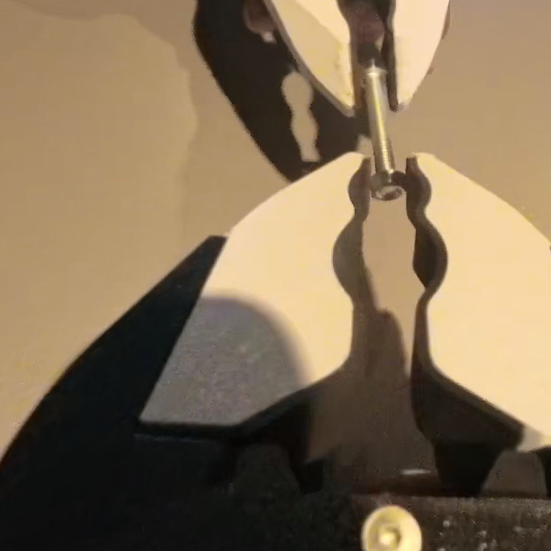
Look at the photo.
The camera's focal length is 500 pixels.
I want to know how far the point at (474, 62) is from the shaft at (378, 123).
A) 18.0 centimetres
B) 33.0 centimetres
A)
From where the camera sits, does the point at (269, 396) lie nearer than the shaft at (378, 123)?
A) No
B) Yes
B)
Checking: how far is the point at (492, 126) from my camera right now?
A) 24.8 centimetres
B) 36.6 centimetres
A)
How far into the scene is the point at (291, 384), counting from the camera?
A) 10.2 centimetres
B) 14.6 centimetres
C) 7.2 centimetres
C)
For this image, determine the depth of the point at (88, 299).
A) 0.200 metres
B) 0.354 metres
A)
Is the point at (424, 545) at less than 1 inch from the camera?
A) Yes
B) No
B)
